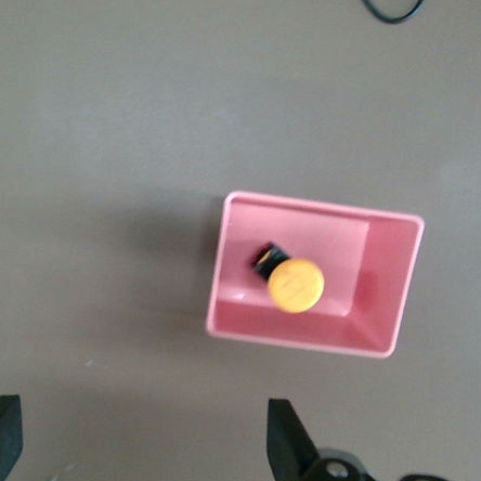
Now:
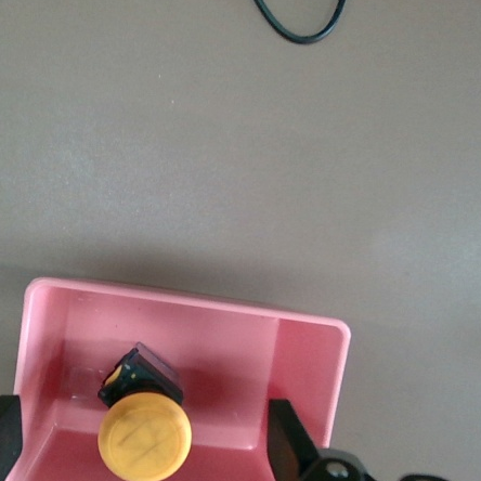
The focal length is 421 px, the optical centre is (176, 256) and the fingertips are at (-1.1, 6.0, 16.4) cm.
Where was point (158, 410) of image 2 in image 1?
[305, 268]
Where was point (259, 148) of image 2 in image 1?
[358, 104]
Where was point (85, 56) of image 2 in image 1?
[235, 43]
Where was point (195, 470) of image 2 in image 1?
[312, 323]
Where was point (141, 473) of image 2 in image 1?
[294, 305]
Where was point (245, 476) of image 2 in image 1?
[342, 328]
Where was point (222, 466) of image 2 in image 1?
[328, 322]
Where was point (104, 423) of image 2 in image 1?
[273, 276]
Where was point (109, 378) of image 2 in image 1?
[261, 259]
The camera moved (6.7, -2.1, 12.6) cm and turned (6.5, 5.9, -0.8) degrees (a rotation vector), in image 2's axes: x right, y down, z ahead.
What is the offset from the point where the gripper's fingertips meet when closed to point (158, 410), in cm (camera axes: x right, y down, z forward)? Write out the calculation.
In image 1: (305, 268)
Lens distortion: small
Corrected for the turn = (305, 268) rotated by (-6.5, -5.9, 0.8) degrees = (259, 317)
Disparity in x = 259 - 158 = 101 px
Pixels from centre = 259 - 176 = 83 px
Depth = (focal length × move right - pixels from centre × move ahead) / disparity = (421 × 6.7 - 83 × 12.6) / 101 = (2820.7 - 1045.8) / 101 = 1774.9 / 101 = 17.6 cm
Right of the camera = (x - centre x) × depth / focal length = (158 - 176) × 17.6 / 421 = -0.8 cm
Down from the camera = (y - centre y) × depth / focal length = (410 - 256) × 17.6 / 421 = 6.4 cm
From the fingertips = (right, down, depth) - fingertips = (-0.8, 6.4, 17.6) - (-1.1, 6.0, 16.4) = (0.3, 0.4, 1.2) cm
Is that point where the fingertips would close? maybe
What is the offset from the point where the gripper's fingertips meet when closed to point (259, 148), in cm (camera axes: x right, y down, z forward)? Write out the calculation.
In image 1: (358, 104)
Lens distortion: small
Corrected for the turn = (358, 104) rotated by (-6.5, -5.9, 0.8) degrees = (305, 163)
Disparity in x = 305 - 259 = 46 px
Pixels from centre = 305 - 176 = 129 px
Depth = (focal length × move right - pixels from centre × move ahead) / disparity = (421 × 6.7 - 129 × 12.6) / 46 = (2820.7 - 1625.4) / 46 = 1195.3 / 46 = 26.0 cm
Right of the camera = (x - centre x) × depth / focal length = (259 - 176) × 26.0 / 421 = 5.1 cm
Down from the camera = (y - centre y) × depth / focal length = (148 - 256) × 26.0 / 421 = -6.7 cm
From the fingertips = (right, down, depth) - fingertips = (5.1, -6.7, 26.0) - (-1.1, 6.0, 16.4) = (6.2, -12.7, 9.6) cm
Is that point where the fingertips would close? no
